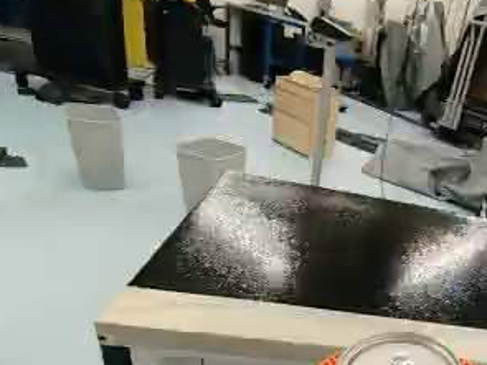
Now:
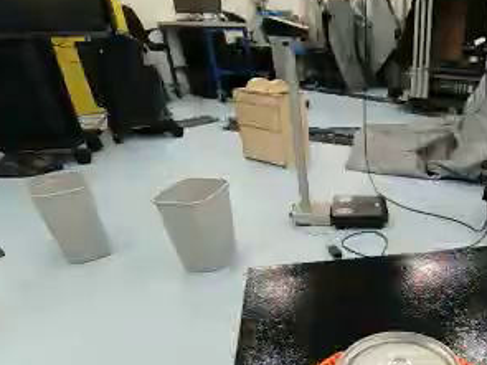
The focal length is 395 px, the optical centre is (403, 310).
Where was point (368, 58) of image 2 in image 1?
[413, 83]
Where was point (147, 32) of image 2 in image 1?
[213, 7]
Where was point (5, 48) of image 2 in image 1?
out of view
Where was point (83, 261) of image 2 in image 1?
[97, 188]
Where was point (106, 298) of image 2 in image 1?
[109, 223]
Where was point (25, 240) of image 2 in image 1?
[49, 157]
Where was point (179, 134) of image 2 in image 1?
[217, 104]
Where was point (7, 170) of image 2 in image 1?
[49, 96]
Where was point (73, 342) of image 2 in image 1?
[68, 252]
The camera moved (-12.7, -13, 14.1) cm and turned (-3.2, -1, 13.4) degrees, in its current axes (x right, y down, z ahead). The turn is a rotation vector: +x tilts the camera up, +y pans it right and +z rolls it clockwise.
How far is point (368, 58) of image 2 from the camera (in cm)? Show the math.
In image 1: (413, 83)
Lens distortion: small
Without the rotation = (413, 83) rotated by (3.2, 1, -13.4) degrees = (363, 56)
Parallax in x = 363 - 368 = -5 px, too small to triangulate
Depth by eye ≈ 705.0 cm
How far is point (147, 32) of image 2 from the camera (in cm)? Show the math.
In image 1: (213, 7)
Lens distortion: too large to triangulate
Depth by eye ≈ 531.9 cm
